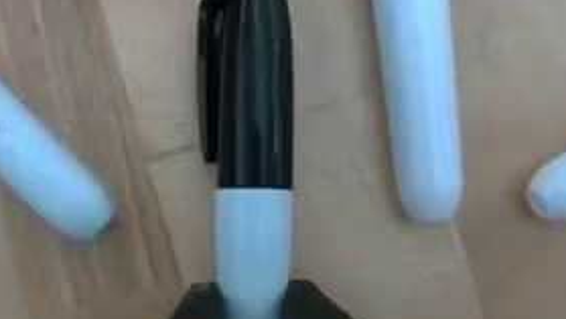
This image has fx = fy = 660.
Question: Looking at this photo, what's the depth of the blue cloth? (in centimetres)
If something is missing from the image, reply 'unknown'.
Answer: unknown

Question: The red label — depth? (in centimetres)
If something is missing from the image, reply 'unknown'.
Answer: unknown

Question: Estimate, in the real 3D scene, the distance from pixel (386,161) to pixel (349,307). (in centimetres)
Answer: ~2 cm

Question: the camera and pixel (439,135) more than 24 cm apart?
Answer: nope

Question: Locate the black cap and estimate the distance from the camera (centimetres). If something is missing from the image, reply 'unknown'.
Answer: (248,51), 9 cm

